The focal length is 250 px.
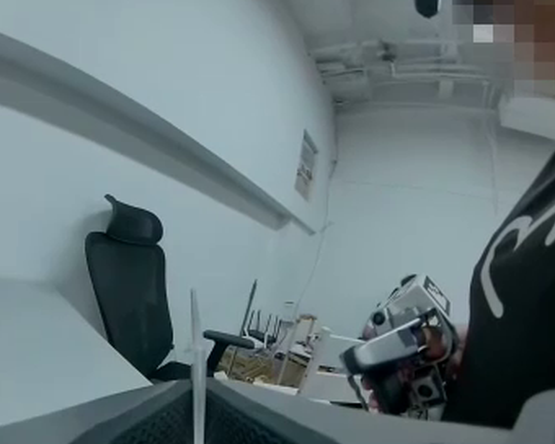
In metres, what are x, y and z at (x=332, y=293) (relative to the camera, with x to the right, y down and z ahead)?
(0.554, 0.675, 2.420)

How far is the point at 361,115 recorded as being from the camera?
2.880 m

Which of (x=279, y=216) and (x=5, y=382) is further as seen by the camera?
(x=279, y=216)

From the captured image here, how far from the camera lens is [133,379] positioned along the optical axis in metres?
0.308

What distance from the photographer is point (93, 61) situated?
0.591 m

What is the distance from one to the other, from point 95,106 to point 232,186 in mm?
910

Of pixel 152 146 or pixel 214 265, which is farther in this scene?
pixel 214 265

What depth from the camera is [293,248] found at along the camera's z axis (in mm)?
2303

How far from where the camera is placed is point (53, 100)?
0.584 meters

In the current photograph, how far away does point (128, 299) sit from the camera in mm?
701

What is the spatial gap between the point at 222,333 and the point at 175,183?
0.748 meters

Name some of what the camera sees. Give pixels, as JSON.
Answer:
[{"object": "card", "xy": [196, 392]}]

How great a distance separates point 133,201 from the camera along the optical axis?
91.0 cm

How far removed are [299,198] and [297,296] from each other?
101.6 centimetres

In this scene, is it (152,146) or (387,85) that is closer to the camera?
(152,146)

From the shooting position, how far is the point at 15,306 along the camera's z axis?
344 millimetres

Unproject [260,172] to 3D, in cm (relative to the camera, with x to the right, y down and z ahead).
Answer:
(-9.7, -30.3, 152.4)

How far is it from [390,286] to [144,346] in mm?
2168
